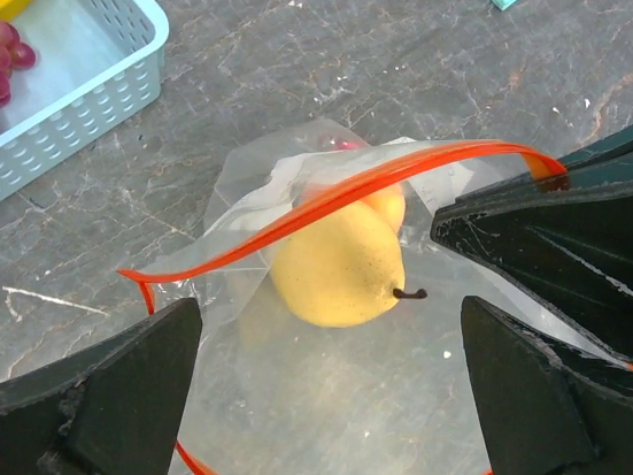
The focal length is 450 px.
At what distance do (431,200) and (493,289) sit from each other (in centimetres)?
27.3

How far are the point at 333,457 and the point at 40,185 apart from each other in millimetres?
297

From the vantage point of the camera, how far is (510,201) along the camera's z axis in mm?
141

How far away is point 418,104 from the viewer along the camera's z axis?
0.42 metres

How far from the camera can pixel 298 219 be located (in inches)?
5.50

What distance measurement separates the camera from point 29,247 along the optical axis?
0.32 meters

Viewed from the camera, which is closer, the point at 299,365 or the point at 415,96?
the point at 299,365

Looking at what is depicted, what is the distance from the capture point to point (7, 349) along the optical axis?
0.30m

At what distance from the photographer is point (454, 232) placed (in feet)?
0.53

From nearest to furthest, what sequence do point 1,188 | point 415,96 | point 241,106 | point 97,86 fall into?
point 97,86, point 1,188, point 241,106, point 415,96

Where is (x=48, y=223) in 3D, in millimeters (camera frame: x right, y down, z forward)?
(-189, -10, 323)

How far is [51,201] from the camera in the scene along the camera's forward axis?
0.33 metres

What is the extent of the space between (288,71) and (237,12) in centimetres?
6.6

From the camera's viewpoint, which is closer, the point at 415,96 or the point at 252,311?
the point at 252,311

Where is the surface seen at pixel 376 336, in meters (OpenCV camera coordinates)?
(0.050, 0.083, 0.372)

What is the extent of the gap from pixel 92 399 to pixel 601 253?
0.14 m

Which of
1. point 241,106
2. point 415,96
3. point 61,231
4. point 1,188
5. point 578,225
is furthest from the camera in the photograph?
point 415,96

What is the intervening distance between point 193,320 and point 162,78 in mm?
280

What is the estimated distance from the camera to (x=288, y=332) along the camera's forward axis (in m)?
0.35

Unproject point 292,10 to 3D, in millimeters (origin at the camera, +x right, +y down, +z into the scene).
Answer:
(-21, -201, 403)

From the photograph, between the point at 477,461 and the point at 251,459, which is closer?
the point at 251,459

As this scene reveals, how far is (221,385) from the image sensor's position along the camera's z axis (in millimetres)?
334

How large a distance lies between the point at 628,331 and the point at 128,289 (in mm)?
305
